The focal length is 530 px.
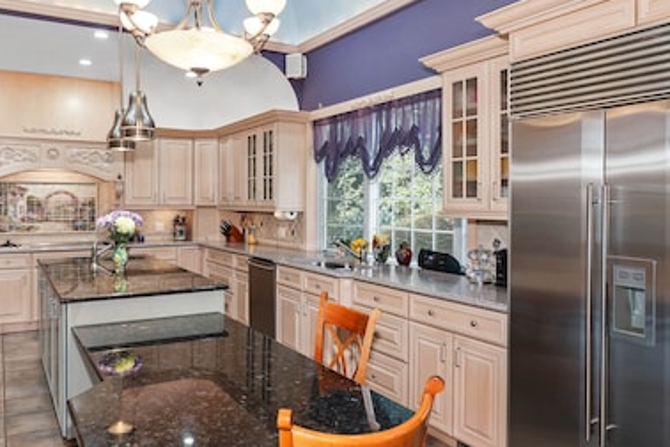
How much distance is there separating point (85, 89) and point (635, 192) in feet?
20.6

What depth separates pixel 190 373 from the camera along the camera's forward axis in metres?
1.99

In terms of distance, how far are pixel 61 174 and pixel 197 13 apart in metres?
5.00

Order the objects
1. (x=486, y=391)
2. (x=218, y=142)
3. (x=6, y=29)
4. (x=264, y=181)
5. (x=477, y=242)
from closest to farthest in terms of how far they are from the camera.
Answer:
(x=486, y=391) < (x=477, y=242) < (x=6, y=29) < (x=264, y=181) < (x=218, y=142)

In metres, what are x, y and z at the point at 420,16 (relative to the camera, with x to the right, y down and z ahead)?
(0.68, -1.68, 4.29)

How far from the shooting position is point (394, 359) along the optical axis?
3669mm

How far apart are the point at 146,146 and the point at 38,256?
1.98m

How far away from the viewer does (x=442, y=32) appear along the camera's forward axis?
13.4ft

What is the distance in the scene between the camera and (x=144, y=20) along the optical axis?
2613 mm

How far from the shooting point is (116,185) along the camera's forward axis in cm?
684

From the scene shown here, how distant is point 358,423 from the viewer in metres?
1.63

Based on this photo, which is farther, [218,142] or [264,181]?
[218,142]

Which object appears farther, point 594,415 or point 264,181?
point 264,181

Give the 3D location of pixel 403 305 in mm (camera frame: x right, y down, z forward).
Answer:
(436, 535, 3595)

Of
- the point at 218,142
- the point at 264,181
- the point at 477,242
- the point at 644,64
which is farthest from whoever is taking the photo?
the point at 218,142

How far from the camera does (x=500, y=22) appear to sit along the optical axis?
288 cm

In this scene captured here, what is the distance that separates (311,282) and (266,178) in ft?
5.88

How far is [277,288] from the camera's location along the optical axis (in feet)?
16.6

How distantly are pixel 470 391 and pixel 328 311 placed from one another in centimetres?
109

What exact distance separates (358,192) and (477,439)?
2675 mm

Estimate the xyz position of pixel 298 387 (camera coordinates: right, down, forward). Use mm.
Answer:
(-134, 572, 1902)

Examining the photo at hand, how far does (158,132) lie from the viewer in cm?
697
